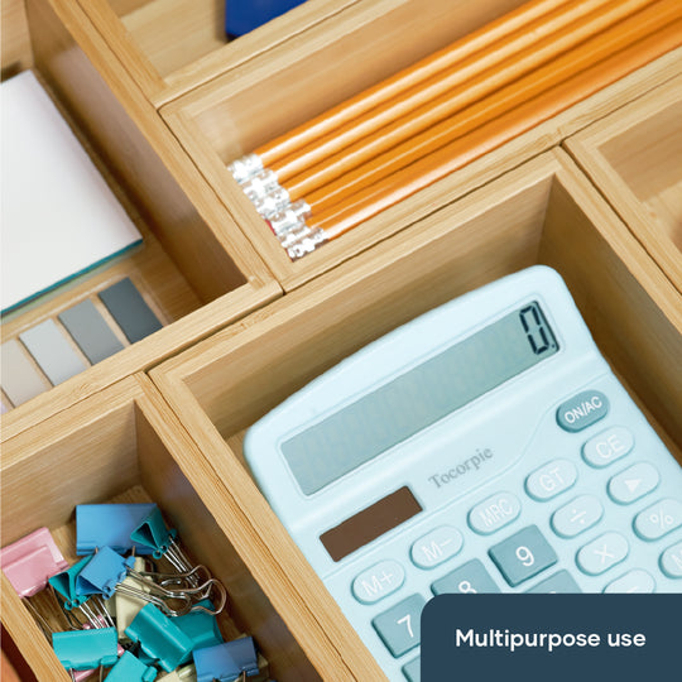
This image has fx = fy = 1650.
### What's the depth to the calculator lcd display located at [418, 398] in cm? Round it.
54

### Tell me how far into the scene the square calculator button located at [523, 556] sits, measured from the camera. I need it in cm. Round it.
52

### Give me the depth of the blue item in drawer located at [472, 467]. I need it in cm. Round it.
54

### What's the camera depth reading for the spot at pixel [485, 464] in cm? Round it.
54

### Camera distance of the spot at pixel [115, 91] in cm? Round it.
57

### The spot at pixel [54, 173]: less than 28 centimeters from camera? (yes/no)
no

